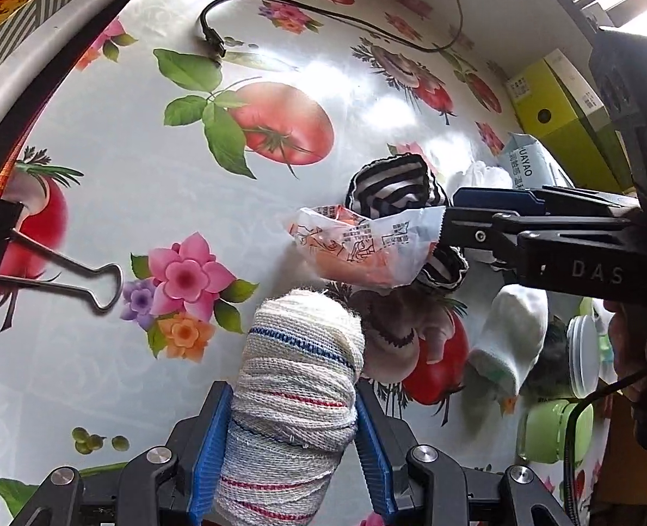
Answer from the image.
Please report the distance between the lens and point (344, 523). ~140 mm
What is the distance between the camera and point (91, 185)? ~130 mm
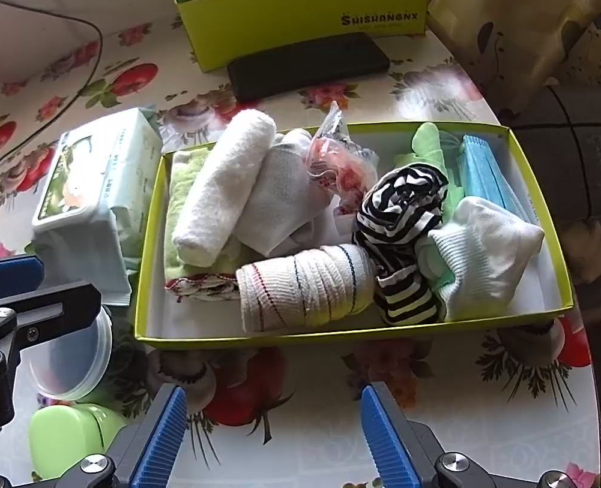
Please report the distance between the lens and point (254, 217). ~224 mm
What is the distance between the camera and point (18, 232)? ~312 mm
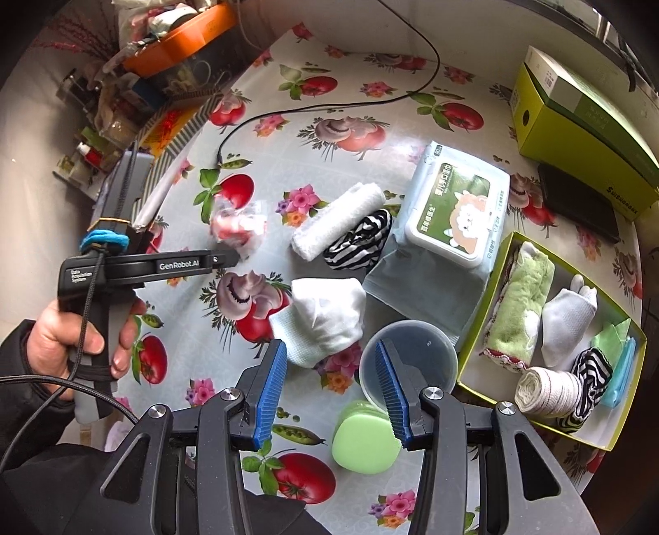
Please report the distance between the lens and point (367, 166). ~281 mm
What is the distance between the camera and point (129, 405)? ~263 mm
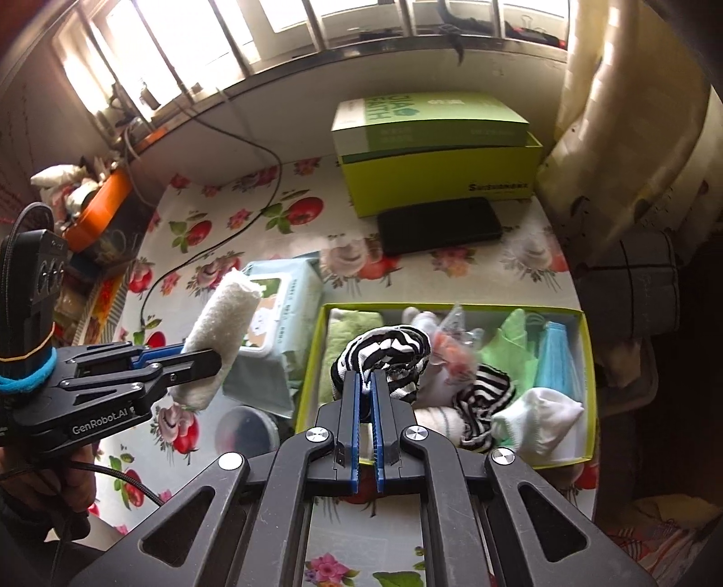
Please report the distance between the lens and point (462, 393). ~236 mm
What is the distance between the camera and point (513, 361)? ~222 mm
